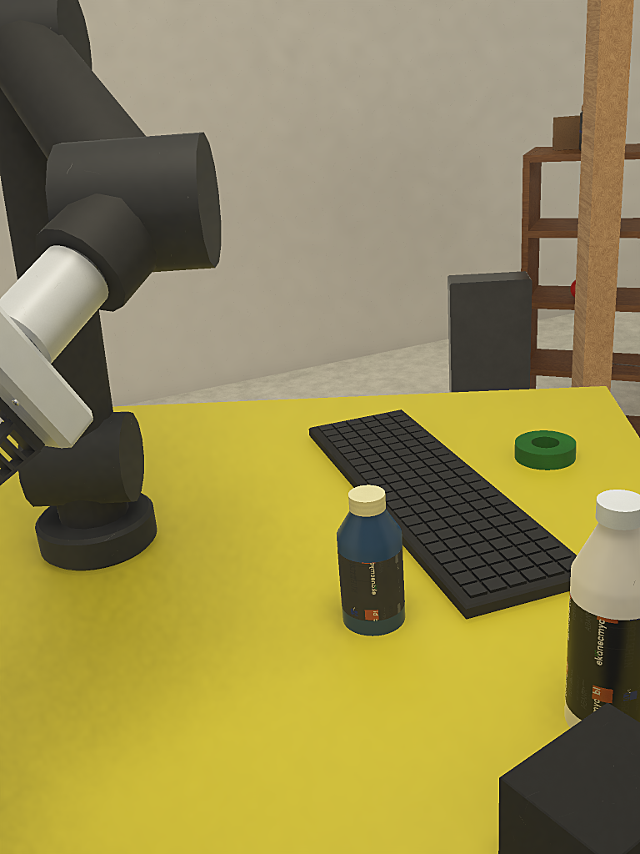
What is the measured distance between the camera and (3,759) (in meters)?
0.627

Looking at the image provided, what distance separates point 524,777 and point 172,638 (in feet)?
1.156

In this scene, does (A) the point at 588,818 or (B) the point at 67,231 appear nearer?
(A) the point at 588,818

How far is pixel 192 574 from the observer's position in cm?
83.7

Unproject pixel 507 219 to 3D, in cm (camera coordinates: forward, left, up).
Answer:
(404.4, -87.3, 96.2)

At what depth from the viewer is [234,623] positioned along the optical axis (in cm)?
75.8

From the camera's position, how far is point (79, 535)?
2.799 ft

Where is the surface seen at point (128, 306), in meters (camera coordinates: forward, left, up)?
(3.500, 0.769, 0.484)

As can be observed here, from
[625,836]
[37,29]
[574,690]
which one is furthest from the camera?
[37,29]

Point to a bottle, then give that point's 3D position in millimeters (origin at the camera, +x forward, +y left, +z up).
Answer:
[606,613], at (555, -183, -119)

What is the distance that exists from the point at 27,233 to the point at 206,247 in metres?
0.277

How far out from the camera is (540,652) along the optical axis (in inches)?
27.24

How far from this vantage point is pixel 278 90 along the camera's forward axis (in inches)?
135.48

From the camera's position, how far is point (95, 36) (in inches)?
123.10

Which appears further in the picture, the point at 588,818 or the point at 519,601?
the point at 519,601

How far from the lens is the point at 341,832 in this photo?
54.6 cm

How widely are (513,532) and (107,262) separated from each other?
0.474m

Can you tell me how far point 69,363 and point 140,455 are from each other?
0.135m
